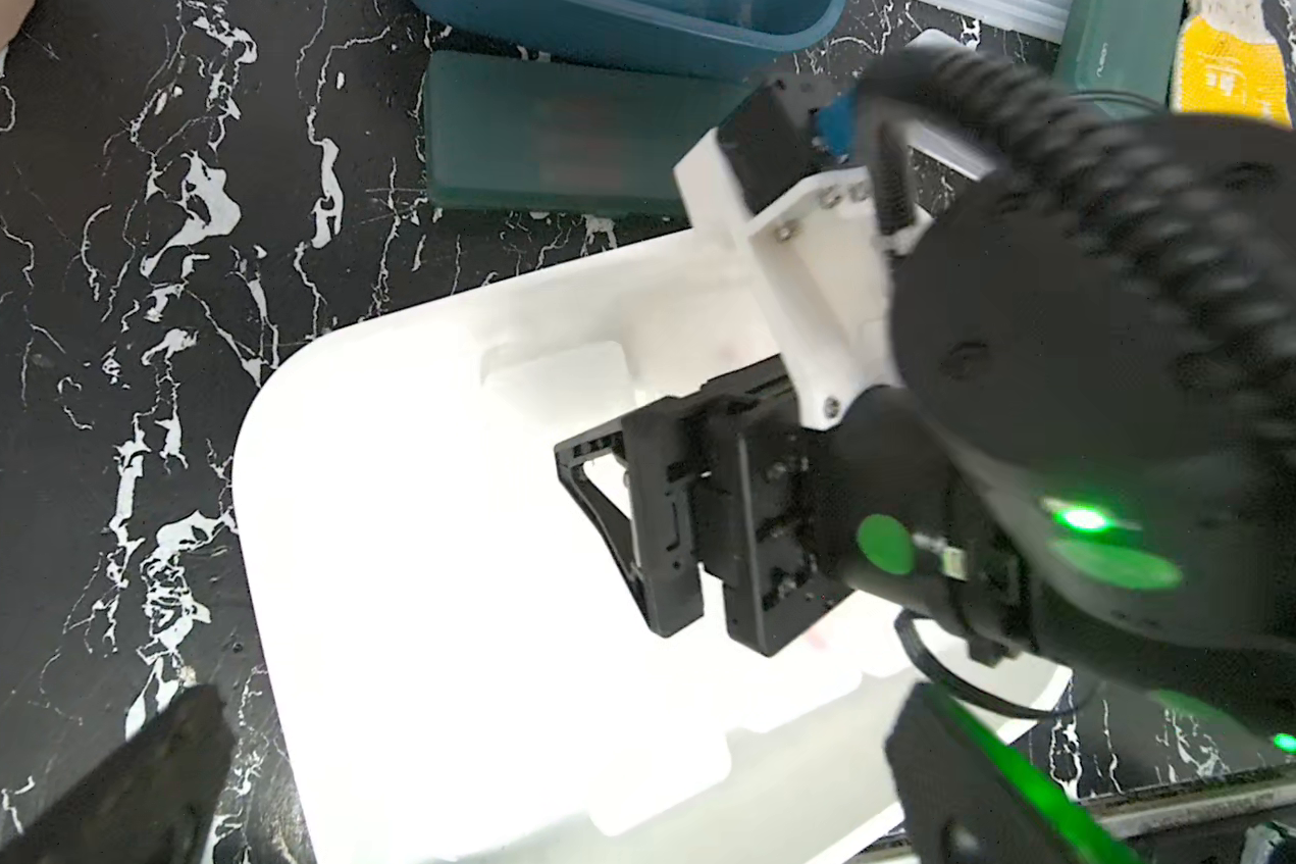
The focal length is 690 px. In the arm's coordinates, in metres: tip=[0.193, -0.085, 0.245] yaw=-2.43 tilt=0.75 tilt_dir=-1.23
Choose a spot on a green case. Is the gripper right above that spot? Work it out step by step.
Green case: at (551, 138)
Going straight down, the gripper lands at: (406, 565)
Gap right in the picture ≈ 0.061 m
Gap up in the picture ≈ 0.192 m
Picture right, in the arm's axes = (cos(yaw), sin(yaw)) = (cos(-2.43), sin(-2.43)) = (-0.757, -0.653)
Picture up, in the arm's axes = (-sin(yaw), cos(yaw)) = (0.653, -0.757)
Move = gap right · picture right + gap up · picture up = 0.061 · (-0.757, -0.653) + 0.192 · (0.653, -0.757) = (0.079, -0.185) m
Goal = tip + move = (0.193, -0.085) + (0.079, -0.185) = (0.272, -0.270) m
Length of the move = √(0.079² + (-0.185)²) = 0.201 m
Lined up (within 0.02 m)? 0.201 ≥ 0.02, so no
